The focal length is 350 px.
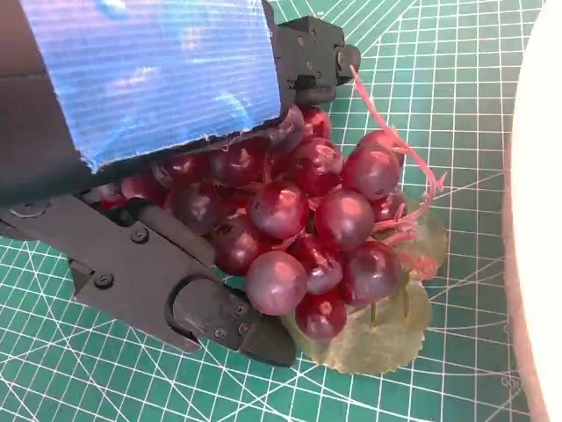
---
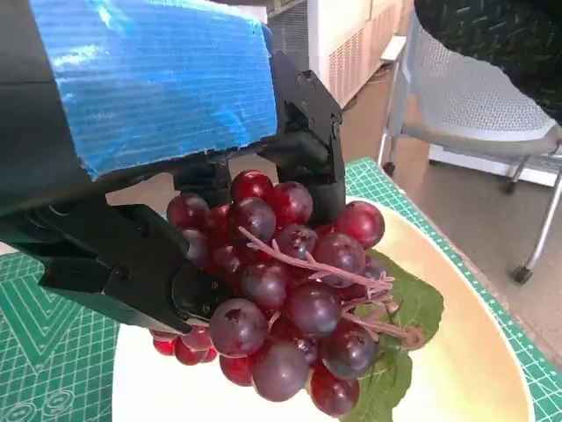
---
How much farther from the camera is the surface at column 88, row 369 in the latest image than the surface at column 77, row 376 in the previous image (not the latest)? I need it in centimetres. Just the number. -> 12.4
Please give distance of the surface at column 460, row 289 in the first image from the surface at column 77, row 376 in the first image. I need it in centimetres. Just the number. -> 16.0
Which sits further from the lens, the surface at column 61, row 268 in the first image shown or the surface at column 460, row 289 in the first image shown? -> surface at column 61, row 268 in the first image shown
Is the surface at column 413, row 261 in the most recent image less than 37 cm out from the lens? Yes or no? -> yes
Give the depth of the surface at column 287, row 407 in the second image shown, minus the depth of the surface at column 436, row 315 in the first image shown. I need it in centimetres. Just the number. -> 11.0
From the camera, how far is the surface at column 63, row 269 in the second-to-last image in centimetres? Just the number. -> 17.5
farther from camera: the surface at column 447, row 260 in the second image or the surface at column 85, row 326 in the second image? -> surface at column 85, row 326 in the second image
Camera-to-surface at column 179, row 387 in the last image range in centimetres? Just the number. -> 23.6
